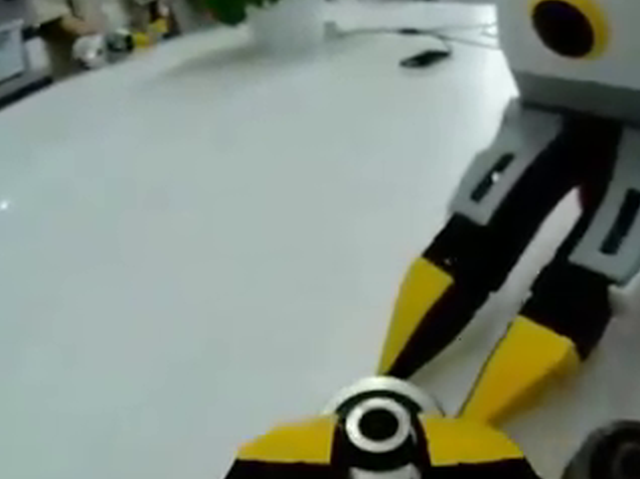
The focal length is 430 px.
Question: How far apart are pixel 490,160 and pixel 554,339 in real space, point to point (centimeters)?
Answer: 8.2

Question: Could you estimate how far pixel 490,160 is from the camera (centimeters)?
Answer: 16.3

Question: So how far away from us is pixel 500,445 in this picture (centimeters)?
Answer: 8.2

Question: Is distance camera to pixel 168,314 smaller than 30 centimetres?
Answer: yes

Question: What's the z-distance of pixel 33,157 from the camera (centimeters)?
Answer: 42.3

